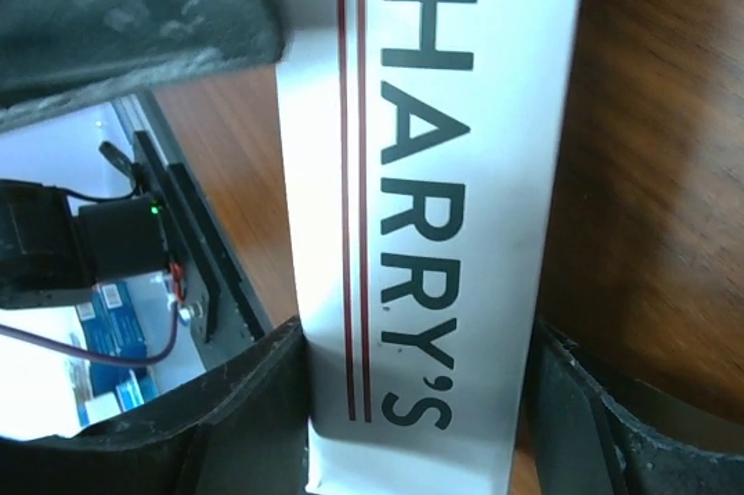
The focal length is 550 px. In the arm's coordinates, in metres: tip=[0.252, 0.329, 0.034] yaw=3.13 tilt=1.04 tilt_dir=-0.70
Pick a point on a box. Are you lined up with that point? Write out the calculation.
Box: pixel (428, 127)
Where the gripper would land, going straight down: (486, 304)
Error right in the image ≈ 0.029 m (as if seen from straight overhead; perspective puts the point's pixel left of the landing spot)
Error up in the image ≈ 0.054 m
Image right, in the arm's axes = (cos(yaw), sin(yaw)) = (cos(3.13), sin(3.13)) = (-1.000, 0.012)
Image up, in the arm's axes = (-sin(yaw), cos(yaw)) = (-0.012, -1.000)
Move = error right × image right + error up × image up = 0.029 × (-1.000, 0.012) + 0.054 × (-0.012, -1.000) = (-0.030, -0.054) m
Goal = tip + move = (0.252, 0.329) + (-0.030, -0.054) = (0.222, 0.275) m
Distance to move = √((-0.030)² + (-0.054)²) = 0.062 m
Lined up (within 0.02 m)? 0.062 ≥ 0.02, so no
